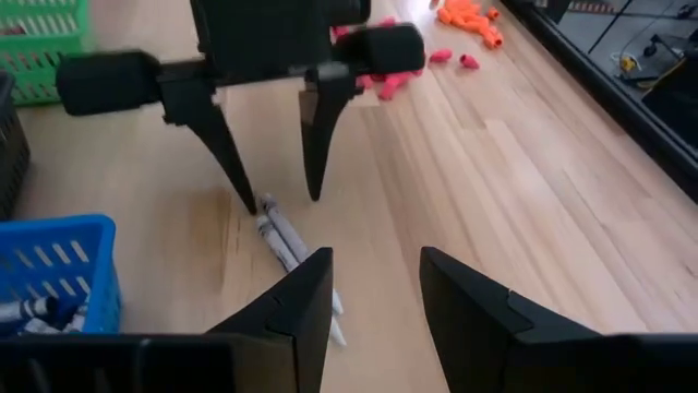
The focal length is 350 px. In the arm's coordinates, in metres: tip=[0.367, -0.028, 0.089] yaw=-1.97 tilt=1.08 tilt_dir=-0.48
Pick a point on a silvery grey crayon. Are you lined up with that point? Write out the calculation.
Silvery grey crayon: at (23, 310)
Spot straight below the gripper: (341, 356)
Gap right in the image: about -0.149 m
Gap up in the image: about 0.009 m
Image right, in the arm's axes = (cos(yaw), sin(yaw)) = (cos(-1.97), sin(-1.97)) = (-0.389, -0.921)
Image up, in the arm's axes = (-sin(yaw), cos(yaw)) = (0.921, -0.389)
Move = gap right * image right + gap up * image up = -0.149 * (-0.389, -0.921) + 0.009 * (0.921, -0.389) = (0.066, 0.134) m
Target = tip + move = (0.367, -0.028) + (0.066, 0.134) = (0.433, 0.106) m
Distance to move = sqrt(0.066^2 + 0.134^2) = 0.149 m
Lined up (within 0.02 m)? 0.149 >= 0.02, so no
